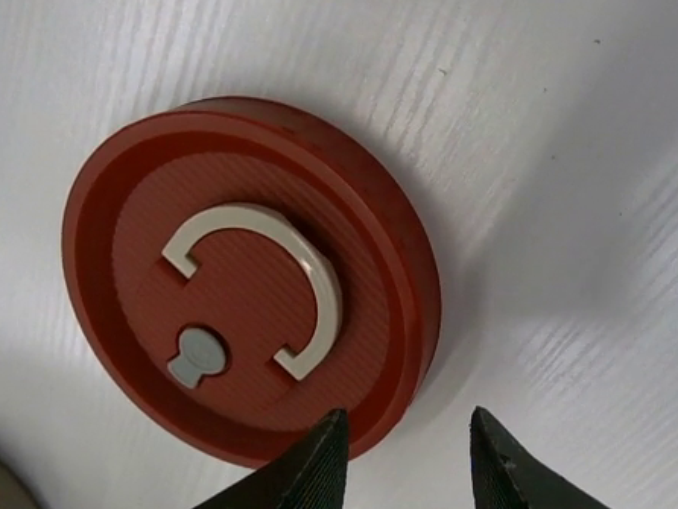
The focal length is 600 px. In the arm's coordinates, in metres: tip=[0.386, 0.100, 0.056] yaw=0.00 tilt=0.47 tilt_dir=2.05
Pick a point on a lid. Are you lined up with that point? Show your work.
Lid: at (250, 269)
Where the gripper would land: (425, 373)
Gap right in the picture ≈ -0.051 m
Gap up in the picture ≈ 0.026 m
Picture right, in the arm's axes = (cos(yaw), sin(yaw)) = (cos(0.00), sin(0.00)) = (1.000, 0.000)
Picture up, in the arm's axes = (-sin(yaw), cos(yaw)) = (0.000, 1.000)
Move = gap right · picture right + gap up · picture up = -0.051 · (1.000, 0.000) + 0.026 · (0.000, 1.000) = (-0.051, 0.026) m
Goal = tip + move = (0.386, 0.100) + (-0.051, 0.026) = (0.335, 0.126) m
Distance to move = √((-0.051)² + 0.026²) = 0.057 m
Lined up (within 0.02 m)? 0.057 ≥ 0.02, so no
